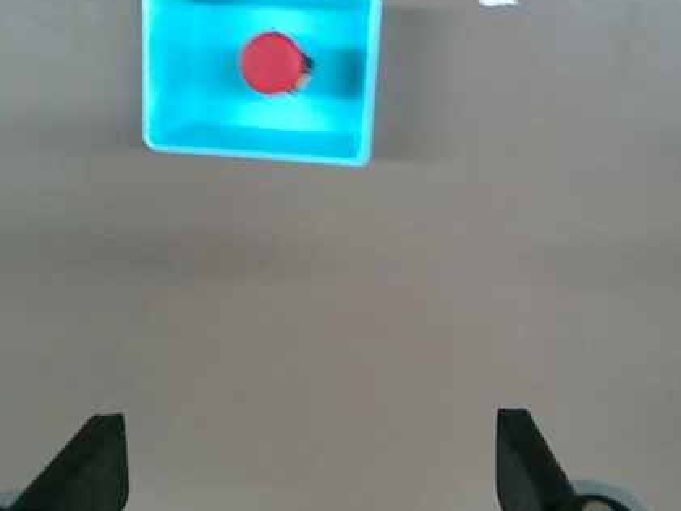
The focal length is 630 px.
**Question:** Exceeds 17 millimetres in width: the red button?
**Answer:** Yes.

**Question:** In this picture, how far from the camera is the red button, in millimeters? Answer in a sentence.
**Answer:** The camera is 380 millimetres from the red button.

